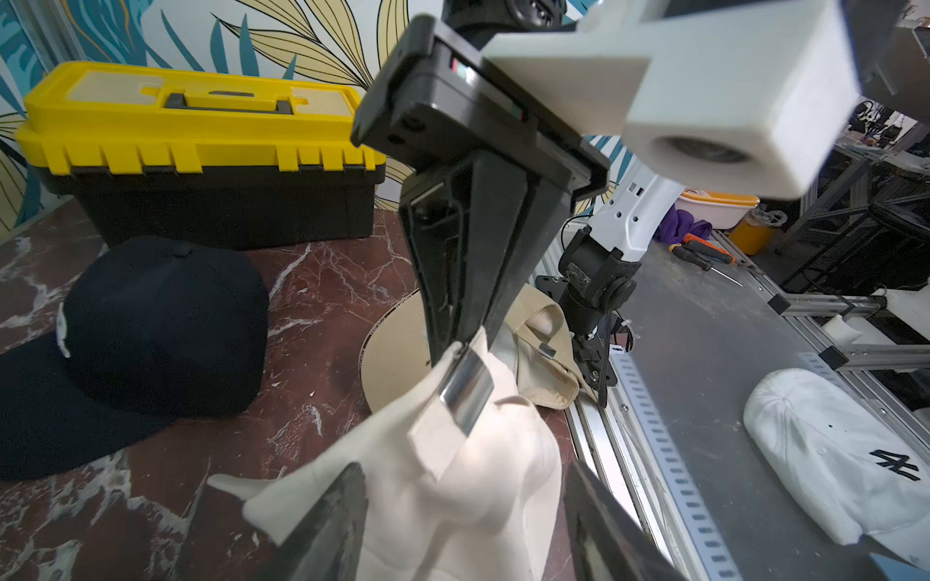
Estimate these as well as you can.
[INFO] forward distance from the fingertips along the approach axis to the black cap: 15.8 cm
[INFO] the black cap side-to-side offset from the jaws: left: 25.9 cm
